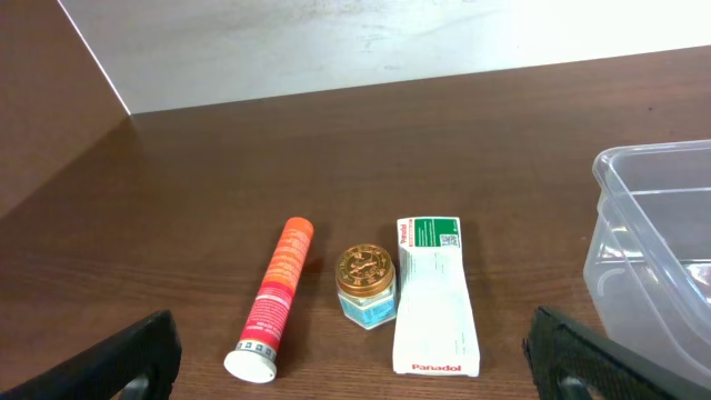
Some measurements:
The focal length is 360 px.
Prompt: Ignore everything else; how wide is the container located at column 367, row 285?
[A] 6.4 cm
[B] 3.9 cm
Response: [B]

